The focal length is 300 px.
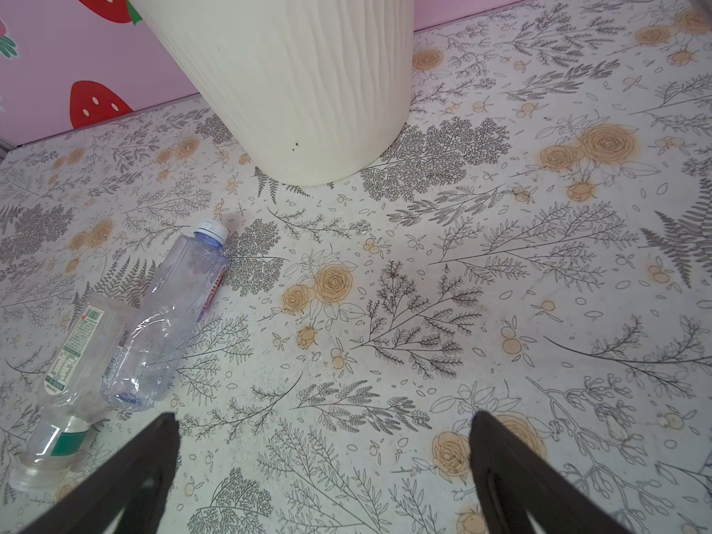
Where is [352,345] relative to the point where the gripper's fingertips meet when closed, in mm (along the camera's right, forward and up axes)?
(7, 175, -17)

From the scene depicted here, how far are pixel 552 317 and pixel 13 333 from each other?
0.62 meters

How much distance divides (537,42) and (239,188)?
390 mm

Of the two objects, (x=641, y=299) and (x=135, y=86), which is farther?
(x=135, y=86)

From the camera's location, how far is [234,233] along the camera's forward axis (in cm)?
34.7

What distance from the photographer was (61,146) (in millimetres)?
514

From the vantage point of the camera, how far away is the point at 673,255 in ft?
0.83

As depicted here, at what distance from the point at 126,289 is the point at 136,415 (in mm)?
148

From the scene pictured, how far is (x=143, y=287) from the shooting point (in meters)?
0.34

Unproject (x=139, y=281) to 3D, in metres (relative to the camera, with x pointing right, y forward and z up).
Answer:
(-0.272, 0.348, -0.017)

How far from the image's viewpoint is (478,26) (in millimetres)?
398

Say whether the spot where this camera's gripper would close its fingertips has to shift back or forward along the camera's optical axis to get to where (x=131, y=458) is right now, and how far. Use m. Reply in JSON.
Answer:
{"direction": "back", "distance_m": 0.026}

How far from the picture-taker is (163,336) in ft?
0.85

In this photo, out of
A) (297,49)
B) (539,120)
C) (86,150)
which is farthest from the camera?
(86,150)

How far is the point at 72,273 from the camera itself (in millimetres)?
377

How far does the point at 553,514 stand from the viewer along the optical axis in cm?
6.7

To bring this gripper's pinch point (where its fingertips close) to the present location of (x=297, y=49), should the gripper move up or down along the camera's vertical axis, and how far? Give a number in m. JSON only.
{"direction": "up", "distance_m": 0.194}

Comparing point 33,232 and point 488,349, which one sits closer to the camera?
point 488,349

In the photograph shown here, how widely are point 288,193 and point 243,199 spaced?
61 mm

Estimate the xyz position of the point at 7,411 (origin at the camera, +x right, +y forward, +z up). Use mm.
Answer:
(-410, 312, -160)

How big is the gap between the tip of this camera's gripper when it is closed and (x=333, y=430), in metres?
0.17

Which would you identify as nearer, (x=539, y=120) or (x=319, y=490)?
(x=319, y=490)

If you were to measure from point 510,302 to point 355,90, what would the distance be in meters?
0.21

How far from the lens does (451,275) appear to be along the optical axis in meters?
0.28

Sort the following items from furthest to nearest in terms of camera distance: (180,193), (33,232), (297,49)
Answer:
(33,232), (180,193), (297,49)

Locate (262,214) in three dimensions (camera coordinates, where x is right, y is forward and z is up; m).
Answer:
(-0.114, 0.350, 0.059)
